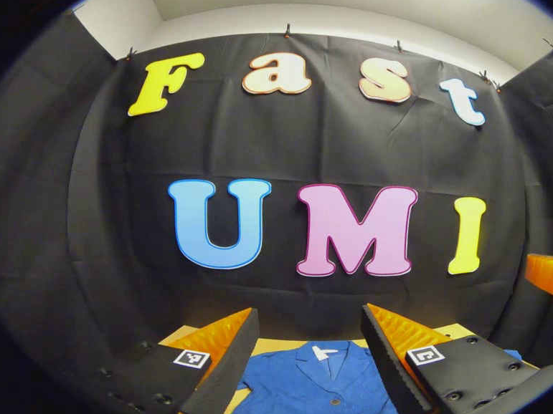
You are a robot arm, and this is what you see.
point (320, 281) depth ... 65 centimeters
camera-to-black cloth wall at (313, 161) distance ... 64 centimeters
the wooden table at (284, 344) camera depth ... 64 centimeters
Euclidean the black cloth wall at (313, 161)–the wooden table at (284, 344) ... 68 centimeters
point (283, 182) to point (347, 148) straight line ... 22 centimeters
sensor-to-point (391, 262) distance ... 61 centimeters
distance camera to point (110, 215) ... 70 centimeters
